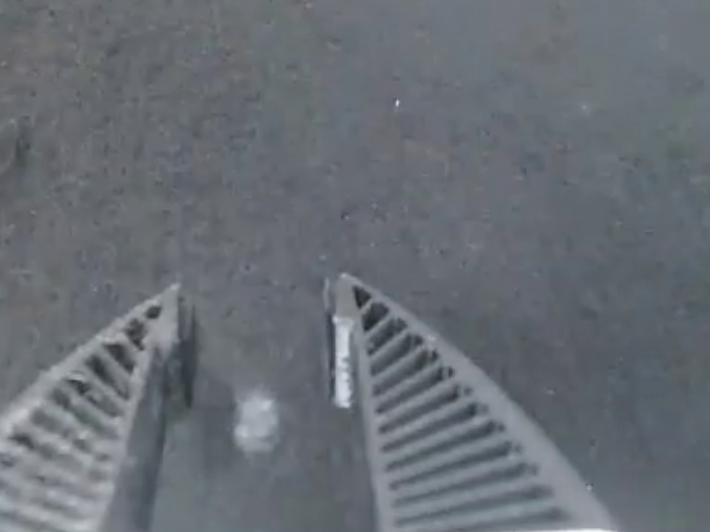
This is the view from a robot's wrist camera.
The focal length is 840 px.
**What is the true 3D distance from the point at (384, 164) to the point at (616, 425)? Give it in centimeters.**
7.6 cm

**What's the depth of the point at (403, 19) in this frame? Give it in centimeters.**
22.0 cm

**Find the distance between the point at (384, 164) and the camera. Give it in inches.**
7.9 in

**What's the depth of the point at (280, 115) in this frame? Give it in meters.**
0.202 m

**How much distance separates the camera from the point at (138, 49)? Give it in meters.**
0.201 m

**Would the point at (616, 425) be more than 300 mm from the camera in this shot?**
No

